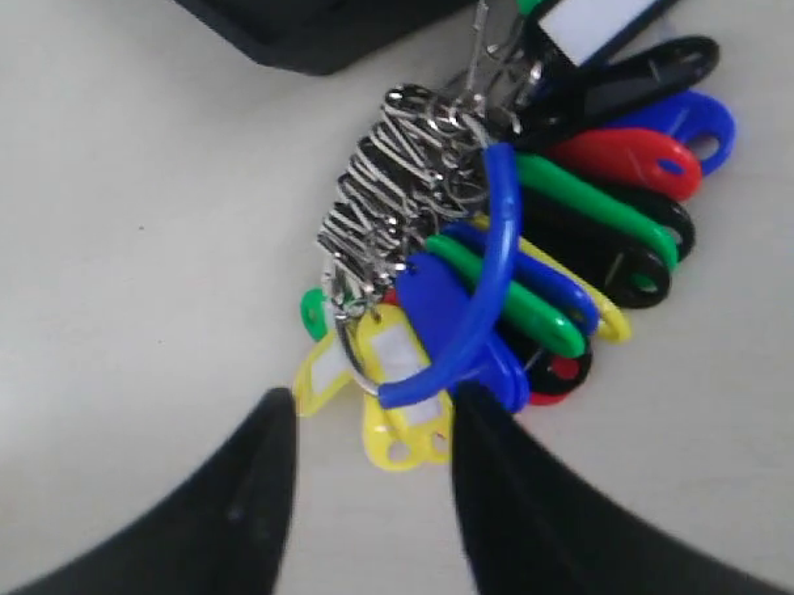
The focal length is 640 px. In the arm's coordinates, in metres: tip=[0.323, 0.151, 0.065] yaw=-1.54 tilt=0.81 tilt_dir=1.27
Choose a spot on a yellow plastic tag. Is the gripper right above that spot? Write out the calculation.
Yellow plastic tag: pixel (408, 425)
Where the gripper would land: (541, 368)
Gap right in the image ≈ -0.035 m
Gap up in the image ≈ -0.022 m
Image right, in the arm's axes = (cos(yaw), sin(yaw)) = (cos(-1.54), sin(-1.54)) = (0.031, -1.000)
Image up, in the arm's axes = (-sin(yaw), cos(yaw)) = (1.000, 0.031)
Move = gap right × image right + gap up × image up = -0.035 × (0.031, -1.000) + (-0.022) × (1.000, 0.031) = (-0.023, 0.034) m
Target = tip + move = (0.323, 0.151) + (-0.023, 0.034) = (0.300, 0.185) m
Distance to move = √((-0.023)² + 0.034²) = 0.041 m
Lined up (within 0.02 m)? 0.041 ≥ 0.02, so no
